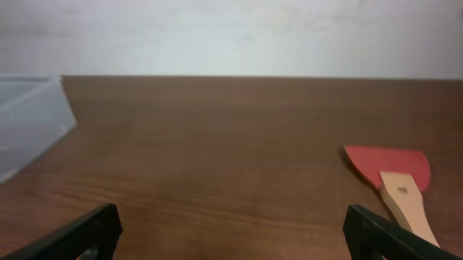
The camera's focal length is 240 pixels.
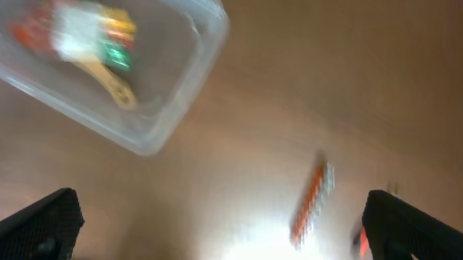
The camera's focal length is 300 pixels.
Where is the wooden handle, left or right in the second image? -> left
